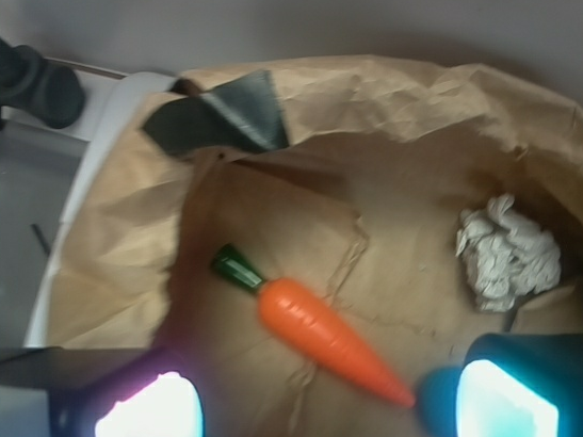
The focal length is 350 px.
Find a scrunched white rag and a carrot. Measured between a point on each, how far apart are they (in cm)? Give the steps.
Scrunched white rag: at (508, 254), depth ≈ 16.4 cm
Carrot: at (325, 332), depth ≈ 17.8 cm
Offset across the image ≈ 9.5 cm
Depth offset = 17.8 − 16.4 = 1.4 cm
Total distance = √(offset across the image² + depth offset²) = √(9.5² + 1.4²) = 9.6 cm
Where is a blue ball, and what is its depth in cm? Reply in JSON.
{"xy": [437, 403], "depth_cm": 18.2}
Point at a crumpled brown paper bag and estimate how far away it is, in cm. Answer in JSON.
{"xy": [410, 104], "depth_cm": 10.4}
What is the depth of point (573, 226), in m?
0.167
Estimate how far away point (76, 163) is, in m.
0.247
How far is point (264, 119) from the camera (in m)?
0.100
